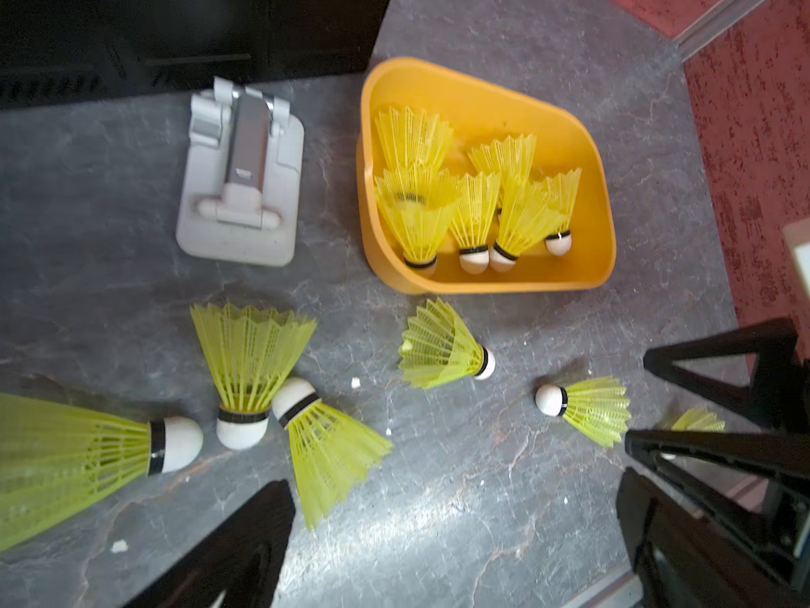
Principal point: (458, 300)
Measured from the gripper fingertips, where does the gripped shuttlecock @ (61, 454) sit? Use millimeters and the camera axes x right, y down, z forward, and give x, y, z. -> -172, 12, 53
